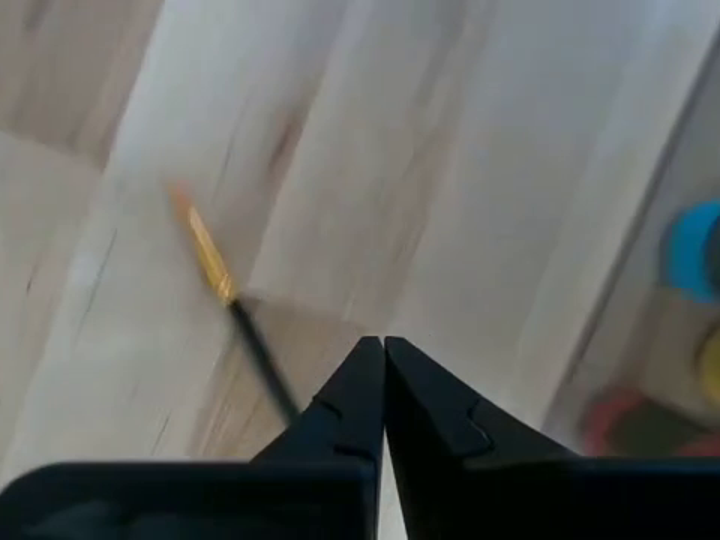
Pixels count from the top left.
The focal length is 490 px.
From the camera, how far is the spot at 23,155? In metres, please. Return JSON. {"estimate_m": 0.115}
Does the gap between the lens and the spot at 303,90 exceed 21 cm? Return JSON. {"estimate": false}
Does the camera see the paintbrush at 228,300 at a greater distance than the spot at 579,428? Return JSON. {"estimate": false}
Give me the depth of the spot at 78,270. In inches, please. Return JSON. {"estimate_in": 4.8}
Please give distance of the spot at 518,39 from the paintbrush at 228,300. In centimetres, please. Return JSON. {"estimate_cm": 11.6}
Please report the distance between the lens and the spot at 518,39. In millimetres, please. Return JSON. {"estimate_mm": 148}
